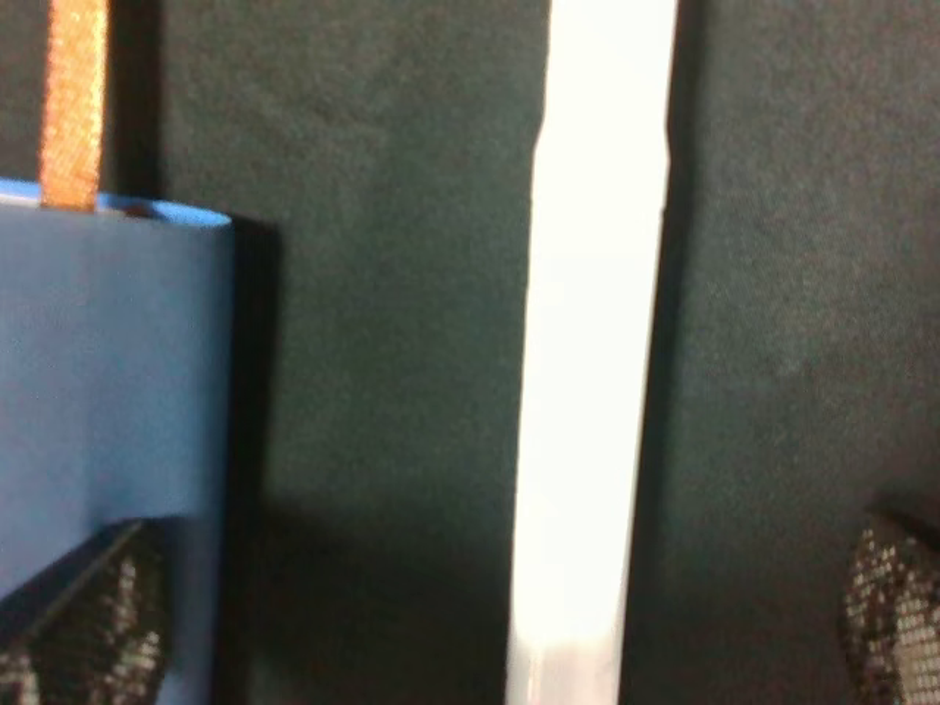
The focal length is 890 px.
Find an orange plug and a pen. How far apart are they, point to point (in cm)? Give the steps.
Orange plug: pixel (74, 105), depth: about 11.0 cm
Pen: pixel (588, 367), depth: about 11.8 cm
Offset in the image plane: about 7.1 cm
Depth offset = 11.8 - 11.0 = 0.8 cm
Distance = sqrt(offset in the image plane^2 + depth offset^2) = sqrt(7.1^2 + 0.8^2) = 7.1 cm
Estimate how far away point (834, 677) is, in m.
0.140
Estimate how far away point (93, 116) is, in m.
0.111
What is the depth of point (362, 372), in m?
0.131
